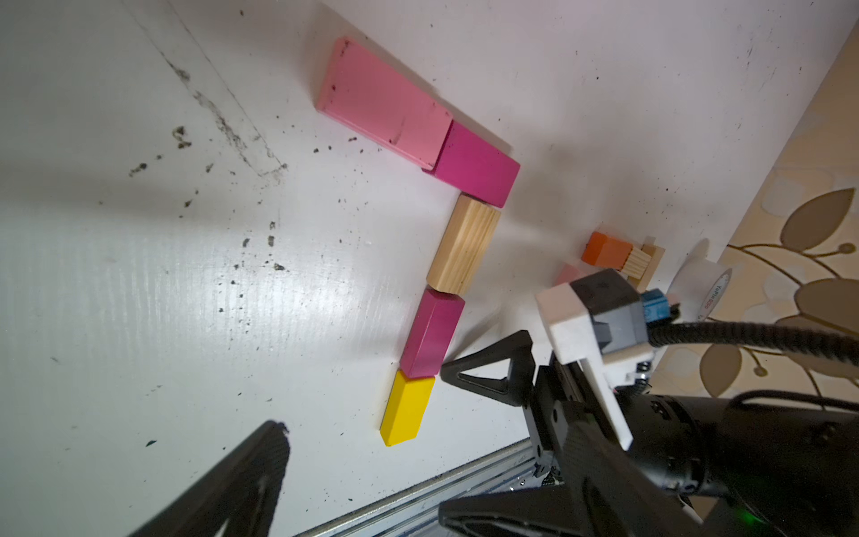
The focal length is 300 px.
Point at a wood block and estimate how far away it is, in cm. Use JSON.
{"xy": [462, 244], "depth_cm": 19.4}
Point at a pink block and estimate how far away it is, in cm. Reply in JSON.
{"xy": [383, 100], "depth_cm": 13.3}
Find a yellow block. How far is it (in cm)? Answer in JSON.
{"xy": [406, 409], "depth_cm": 22.9}
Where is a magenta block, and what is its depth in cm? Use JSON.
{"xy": [474, 165], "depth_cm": 17.3}
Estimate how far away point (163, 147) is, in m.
0.113
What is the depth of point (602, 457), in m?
0.077
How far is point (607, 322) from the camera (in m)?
0.151
